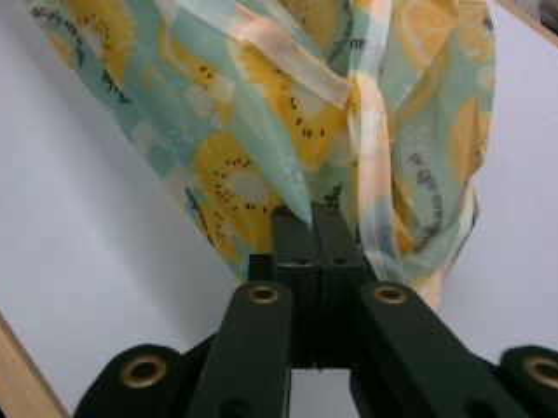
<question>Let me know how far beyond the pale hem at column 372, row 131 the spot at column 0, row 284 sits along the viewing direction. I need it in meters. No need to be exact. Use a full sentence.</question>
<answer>The depth of the spot at column 0, row 284 exceeds that of the pale hem at column 372, row 131 by 0.04 meters.</answer>
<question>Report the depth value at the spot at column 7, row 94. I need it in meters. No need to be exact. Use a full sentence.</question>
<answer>Seen from the camera, the spot at column 7, row 94 lies at a depth of 0.19 meters.</answer>
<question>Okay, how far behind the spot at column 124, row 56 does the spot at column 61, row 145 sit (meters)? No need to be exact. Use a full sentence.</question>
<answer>Relative to the spot at column 124, row 56, the spot at column 61, row 145 is further back by 0.05 meters.</answer>
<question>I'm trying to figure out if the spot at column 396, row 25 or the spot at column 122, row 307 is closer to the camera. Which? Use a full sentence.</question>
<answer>Between the spot at column 396, row 25 and the spot at column 122, row 307, the one more in the foreground is the spot at column 396, row 25.</answer>
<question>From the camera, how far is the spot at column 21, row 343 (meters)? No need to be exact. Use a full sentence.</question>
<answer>Relative to the camera, the spot at column 21, row 343 sits at a depth of 0.15 meters.</answer>
